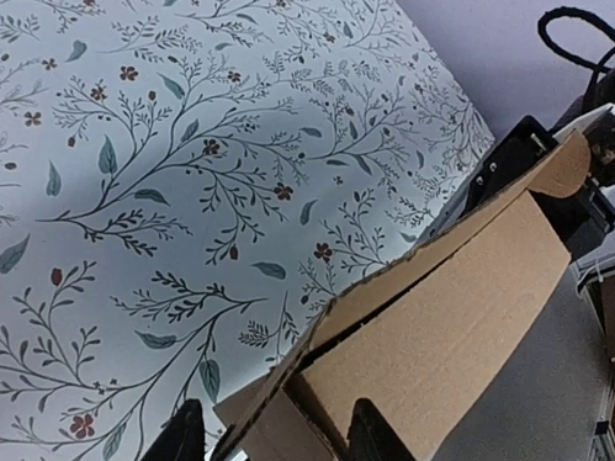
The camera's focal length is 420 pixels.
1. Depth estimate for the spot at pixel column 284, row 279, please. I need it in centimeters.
about 33.5 cm
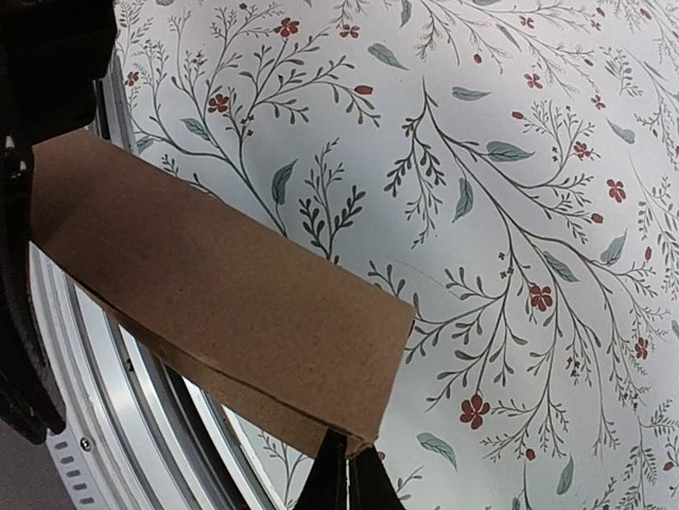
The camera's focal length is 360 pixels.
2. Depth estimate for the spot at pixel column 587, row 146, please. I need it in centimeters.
about 19.6 cm
